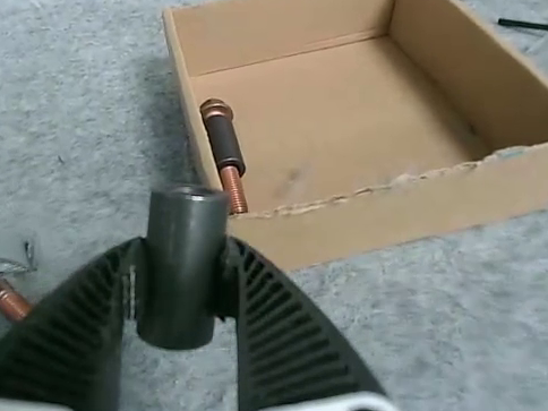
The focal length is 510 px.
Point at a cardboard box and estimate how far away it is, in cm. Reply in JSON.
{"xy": [392, 126], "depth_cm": 27.9}
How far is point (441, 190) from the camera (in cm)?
20.4
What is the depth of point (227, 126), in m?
0.265
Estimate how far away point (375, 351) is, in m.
0.195
